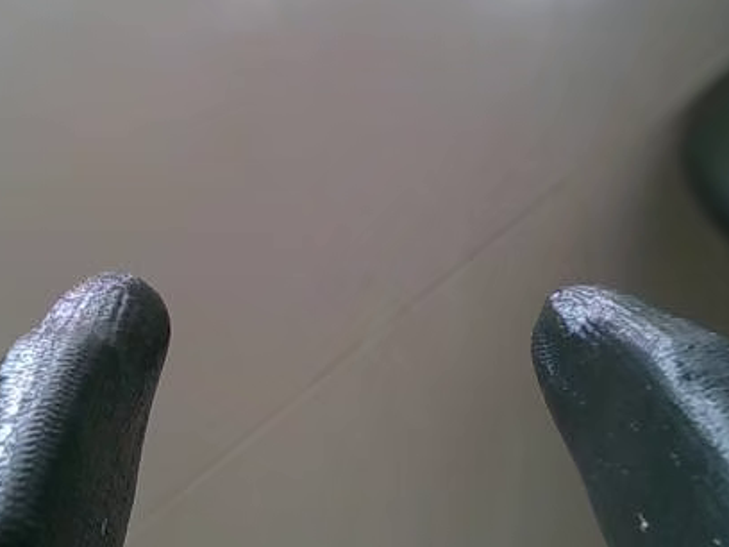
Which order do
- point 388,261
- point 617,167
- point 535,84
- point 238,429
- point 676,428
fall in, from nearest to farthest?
point 676,428
point 238,429
point 388,261
point 535,84
point 617,167

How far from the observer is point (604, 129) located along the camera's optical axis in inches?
17.30

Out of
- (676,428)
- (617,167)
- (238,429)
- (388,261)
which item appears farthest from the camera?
(617,167)

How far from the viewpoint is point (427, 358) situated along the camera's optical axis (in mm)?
364

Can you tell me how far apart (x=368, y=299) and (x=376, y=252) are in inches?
0.83

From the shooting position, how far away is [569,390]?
0.316 ft

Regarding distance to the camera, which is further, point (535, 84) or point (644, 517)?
point (535, 84)

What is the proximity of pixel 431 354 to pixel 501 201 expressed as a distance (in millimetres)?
88

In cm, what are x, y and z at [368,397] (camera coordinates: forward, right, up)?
(33.9, 0.2, -5.7)

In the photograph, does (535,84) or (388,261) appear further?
(535,84)

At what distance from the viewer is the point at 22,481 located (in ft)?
0.20

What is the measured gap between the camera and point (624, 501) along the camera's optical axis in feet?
0.27

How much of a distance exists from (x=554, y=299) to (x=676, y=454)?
32 millimetres

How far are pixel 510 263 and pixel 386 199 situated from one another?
105 millimetres

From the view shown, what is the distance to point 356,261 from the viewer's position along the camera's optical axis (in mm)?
318

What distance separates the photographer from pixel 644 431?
0.08m

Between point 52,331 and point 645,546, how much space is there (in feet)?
0.22

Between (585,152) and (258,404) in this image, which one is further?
(585,152)

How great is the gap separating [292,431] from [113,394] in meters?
0.24

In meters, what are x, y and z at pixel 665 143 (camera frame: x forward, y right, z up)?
(0.488, 0.196, 0.085)

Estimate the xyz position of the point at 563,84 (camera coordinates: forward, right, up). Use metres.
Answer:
(0.405, 0.109, 0.104)

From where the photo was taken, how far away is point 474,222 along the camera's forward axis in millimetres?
371

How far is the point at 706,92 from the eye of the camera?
519 millimetres
